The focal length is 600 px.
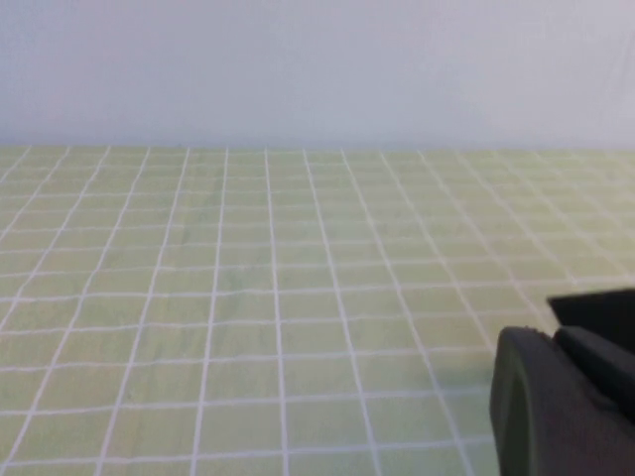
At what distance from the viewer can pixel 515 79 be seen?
0.740m

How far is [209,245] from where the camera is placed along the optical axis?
0.536 m

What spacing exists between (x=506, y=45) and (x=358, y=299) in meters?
0.426

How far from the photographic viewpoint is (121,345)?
40.7 cm

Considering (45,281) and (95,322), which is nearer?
(95,322)

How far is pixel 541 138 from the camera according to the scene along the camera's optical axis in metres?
0.781

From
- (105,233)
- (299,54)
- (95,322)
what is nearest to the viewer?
(95,322)

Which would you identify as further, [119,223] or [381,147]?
[381,147]

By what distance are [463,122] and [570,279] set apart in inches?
13.00

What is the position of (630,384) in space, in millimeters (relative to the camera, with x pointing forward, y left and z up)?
(86, -45, -20)

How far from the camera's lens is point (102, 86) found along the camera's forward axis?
0.726 metres

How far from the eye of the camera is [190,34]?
0.697 m

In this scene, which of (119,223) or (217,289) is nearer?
(217,289)

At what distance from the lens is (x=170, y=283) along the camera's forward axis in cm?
47.9

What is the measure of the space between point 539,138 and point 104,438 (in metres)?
0.653

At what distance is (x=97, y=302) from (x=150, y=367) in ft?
0.307

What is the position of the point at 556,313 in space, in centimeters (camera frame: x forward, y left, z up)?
(35.6, -14.3, -4.0)

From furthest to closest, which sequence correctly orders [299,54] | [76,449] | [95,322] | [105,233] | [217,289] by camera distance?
[299,54], [105,233], [217,289], [95,322], [76,449]

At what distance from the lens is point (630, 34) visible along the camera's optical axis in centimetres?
71.6

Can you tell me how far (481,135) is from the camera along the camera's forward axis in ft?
2.546

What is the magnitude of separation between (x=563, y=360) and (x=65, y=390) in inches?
13.37

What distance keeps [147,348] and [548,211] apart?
0.419 meters

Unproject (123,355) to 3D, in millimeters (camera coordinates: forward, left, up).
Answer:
(398, 126, -72)
